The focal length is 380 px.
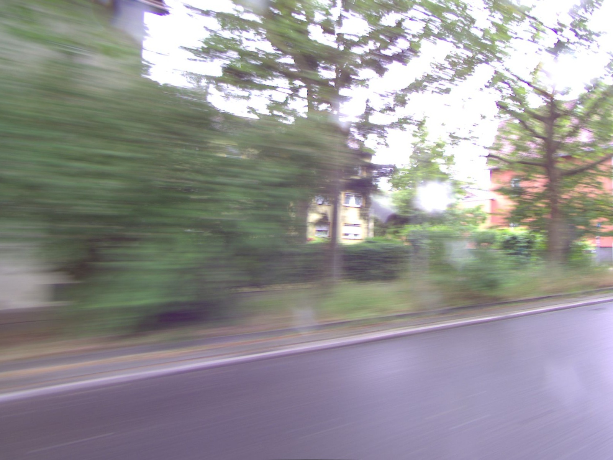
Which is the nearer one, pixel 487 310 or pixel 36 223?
pixel 36 223

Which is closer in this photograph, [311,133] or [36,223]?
[36,223]

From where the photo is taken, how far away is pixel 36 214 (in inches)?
150

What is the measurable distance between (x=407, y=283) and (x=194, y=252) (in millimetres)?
4544

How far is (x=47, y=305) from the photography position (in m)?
9.10

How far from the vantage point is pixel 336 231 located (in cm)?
731

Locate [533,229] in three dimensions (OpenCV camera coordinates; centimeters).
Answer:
(734, -3, 1207)

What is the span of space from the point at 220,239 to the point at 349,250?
9.04 metres

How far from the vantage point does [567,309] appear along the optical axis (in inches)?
299

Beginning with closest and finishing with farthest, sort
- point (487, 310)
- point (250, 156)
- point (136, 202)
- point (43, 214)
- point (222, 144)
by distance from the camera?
point (43, 214) < point (136, 202) < point (222, 144) < point (250, 156) < point (487, 310)

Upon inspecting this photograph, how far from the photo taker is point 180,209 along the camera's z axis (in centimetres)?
440

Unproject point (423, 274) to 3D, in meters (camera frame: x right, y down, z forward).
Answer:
(2.32, 0.84, 7.43)

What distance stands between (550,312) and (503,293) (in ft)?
3.15

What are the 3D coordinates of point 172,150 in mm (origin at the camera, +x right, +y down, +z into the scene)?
(-1488, -845, 4242)

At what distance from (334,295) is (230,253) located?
2.50m

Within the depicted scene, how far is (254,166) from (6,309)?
758 centimetres

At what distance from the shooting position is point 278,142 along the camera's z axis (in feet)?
18.1

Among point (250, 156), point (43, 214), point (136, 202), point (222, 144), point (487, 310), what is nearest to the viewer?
point (43, 214)

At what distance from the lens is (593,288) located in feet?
31.4

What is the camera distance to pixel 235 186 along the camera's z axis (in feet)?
15.9

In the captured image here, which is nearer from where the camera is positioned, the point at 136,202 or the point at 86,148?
the point at 86,148

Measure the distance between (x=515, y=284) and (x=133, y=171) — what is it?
26.9 feet

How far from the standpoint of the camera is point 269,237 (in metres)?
5.23
